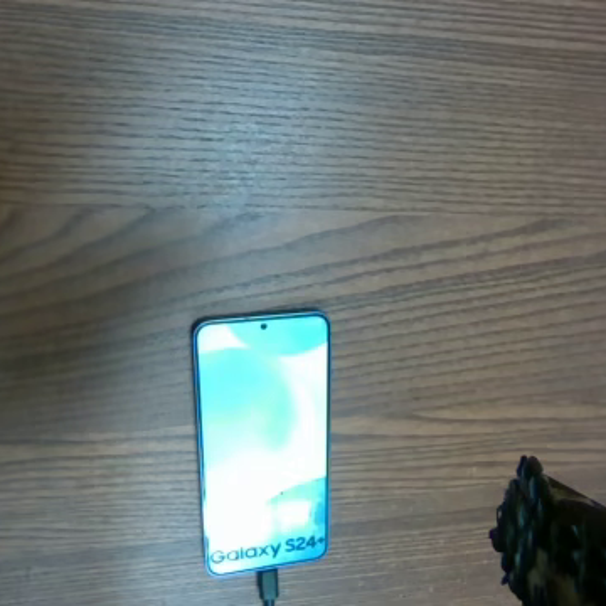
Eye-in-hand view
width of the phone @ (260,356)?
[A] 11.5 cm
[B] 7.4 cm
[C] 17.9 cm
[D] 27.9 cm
B
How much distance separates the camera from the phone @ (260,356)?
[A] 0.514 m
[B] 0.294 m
B
